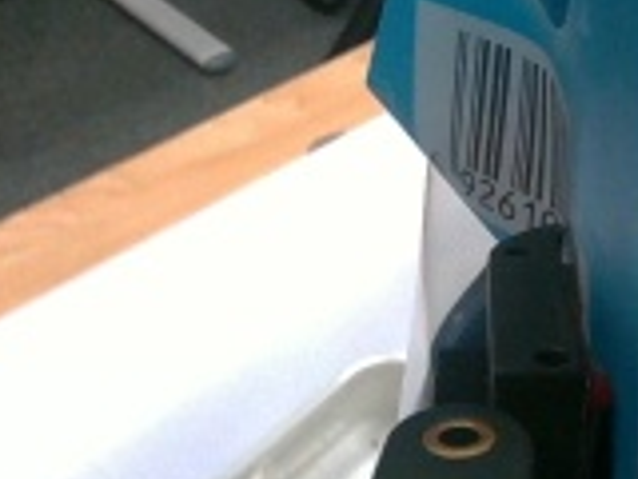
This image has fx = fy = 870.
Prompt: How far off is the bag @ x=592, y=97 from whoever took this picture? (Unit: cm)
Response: 7.0 centimeters.

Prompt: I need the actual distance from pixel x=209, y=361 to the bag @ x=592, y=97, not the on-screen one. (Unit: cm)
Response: 35.0 centimeters.

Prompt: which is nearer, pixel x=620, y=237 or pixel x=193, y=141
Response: Pixel x=620, y=237.

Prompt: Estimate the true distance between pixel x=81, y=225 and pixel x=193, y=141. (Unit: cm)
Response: 9.0 centimeters.

